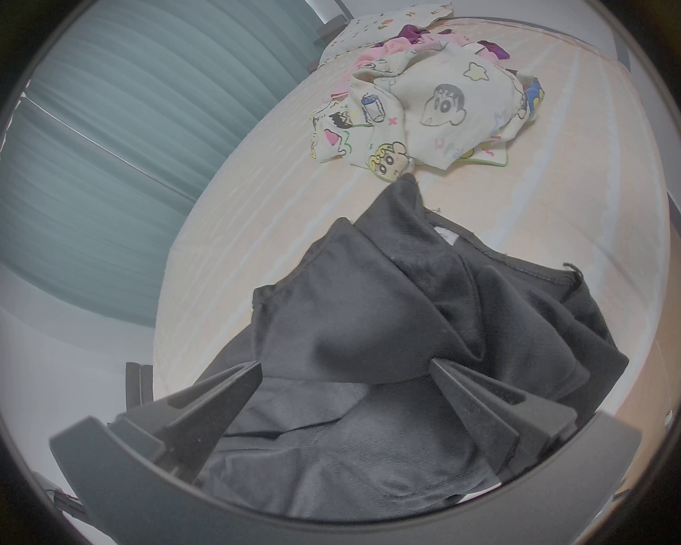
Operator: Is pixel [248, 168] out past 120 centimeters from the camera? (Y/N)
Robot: N
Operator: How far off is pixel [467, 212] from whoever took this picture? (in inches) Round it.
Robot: roughly 5 inches
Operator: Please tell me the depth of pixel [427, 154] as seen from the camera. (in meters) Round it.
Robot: roughly 0.13 meters
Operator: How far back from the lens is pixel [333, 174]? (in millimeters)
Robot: roughly 224 millimeters
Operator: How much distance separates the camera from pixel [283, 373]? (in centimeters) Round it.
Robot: roughly 15 centimeters
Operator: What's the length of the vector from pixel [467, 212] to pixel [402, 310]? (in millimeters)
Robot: roughly 94 millimeters
